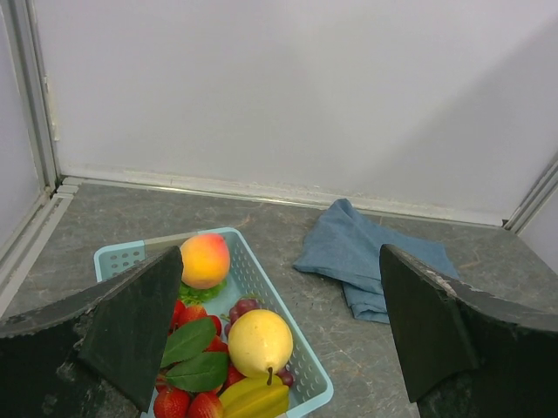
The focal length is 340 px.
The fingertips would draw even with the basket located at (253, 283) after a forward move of 0.160 m.
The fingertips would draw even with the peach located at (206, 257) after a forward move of 0.160 m.
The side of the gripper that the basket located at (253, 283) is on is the left.
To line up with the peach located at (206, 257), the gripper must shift left.
